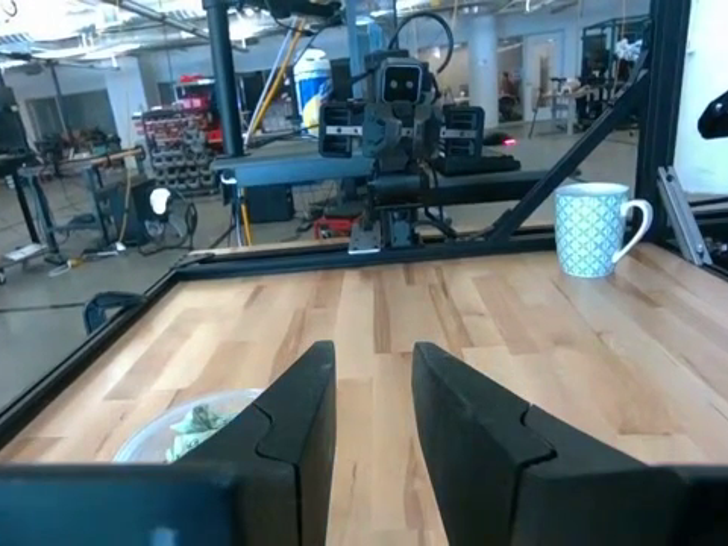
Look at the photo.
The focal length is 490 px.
Need depth of the cup located at (589,232) from the camera. -> 495 mm.
Which has the lower depth value, the surface at (238,431) or the surface at (513,252)? -> The surface at (238,431).
The surface at (678,385): less than 600 mm from camera? -> Yes.
depth of the surface at (143,105) -> 3406 mm.
How much further from the lens than the surface at (407,501) is the surface at (3,316)? -> 2035 mm.
